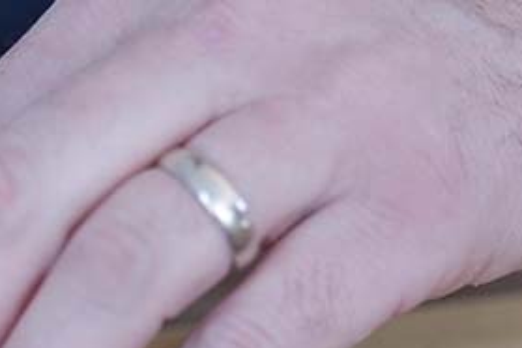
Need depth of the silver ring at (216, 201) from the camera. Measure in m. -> Maybe 0.423 meters.
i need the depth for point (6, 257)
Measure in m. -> Roughly 0.427 meters.
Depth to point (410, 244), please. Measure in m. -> Looks like 0.436 meters.
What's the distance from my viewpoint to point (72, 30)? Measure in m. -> I'd say 0.453 meters.
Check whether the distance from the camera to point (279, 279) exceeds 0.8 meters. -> No
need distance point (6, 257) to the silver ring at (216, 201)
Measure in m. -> Roughly 0.034 meters.
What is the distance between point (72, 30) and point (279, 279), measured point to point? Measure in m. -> About 0.058 meters, straight-line.
